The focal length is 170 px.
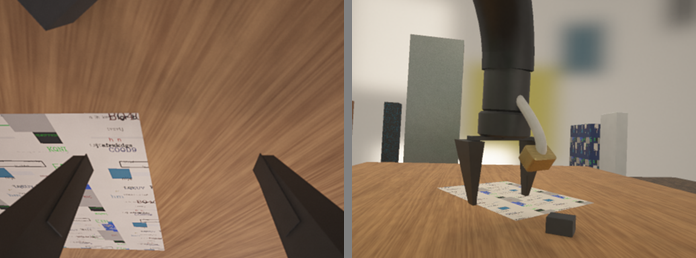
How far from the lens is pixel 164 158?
14.0 cm

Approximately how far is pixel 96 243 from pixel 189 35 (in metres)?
0.348

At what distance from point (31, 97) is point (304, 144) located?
0.192m

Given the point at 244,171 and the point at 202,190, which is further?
the point at 202,190

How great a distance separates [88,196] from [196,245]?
204 mm

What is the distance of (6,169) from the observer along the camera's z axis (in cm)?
15.6

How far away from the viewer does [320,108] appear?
0.105m

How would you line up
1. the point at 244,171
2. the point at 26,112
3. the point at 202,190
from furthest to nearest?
1. the point at 202,190
2. the point at 244,171
3. the point at 26,112

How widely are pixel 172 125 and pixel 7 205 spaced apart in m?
0.238

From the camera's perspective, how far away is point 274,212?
0.073m

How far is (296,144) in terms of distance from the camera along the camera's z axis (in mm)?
125

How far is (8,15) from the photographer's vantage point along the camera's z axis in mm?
80

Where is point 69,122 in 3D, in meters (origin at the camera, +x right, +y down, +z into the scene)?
(-0.073, -0.004, 0.119)

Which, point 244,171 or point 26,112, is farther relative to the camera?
point 244,171

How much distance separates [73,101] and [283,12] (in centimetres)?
12.2

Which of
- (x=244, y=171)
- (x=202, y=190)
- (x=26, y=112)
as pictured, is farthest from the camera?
(x=202, y=190)

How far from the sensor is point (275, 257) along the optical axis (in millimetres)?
304

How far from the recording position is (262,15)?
3.00 inches

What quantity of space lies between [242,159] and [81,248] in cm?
34.0

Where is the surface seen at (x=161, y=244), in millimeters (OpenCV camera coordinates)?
(-18, 195, 278)

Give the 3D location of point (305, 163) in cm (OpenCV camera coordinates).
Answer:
(11.1, 2.9, 13.8)

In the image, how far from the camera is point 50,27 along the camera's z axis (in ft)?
0.210
